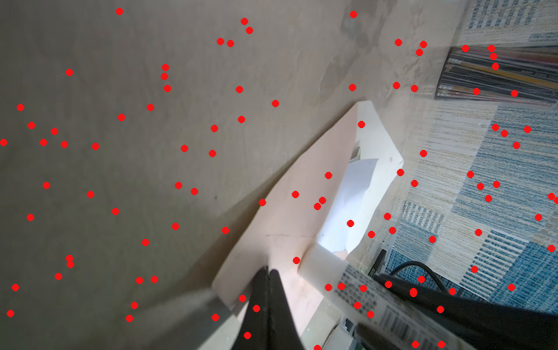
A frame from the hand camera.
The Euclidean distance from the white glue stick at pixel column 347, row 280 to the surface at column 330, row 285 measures 1.0 centimeters.
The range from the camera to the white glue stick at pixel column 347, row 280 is 11.0 centimeters.
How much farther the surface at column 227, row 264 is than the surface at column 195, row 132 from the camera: 2.4 centimeters.
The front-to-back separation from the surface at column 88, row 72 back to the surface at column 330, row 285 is 7.8 centimeters.
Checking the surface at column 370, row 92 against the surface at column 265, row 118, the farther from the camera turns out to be the surface at column 370, row 92.
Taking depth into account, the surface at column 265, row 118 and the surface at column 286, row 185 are 3.2 centimeters apart.
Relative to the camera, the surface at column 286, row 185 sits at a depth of 8.7 centimeters.
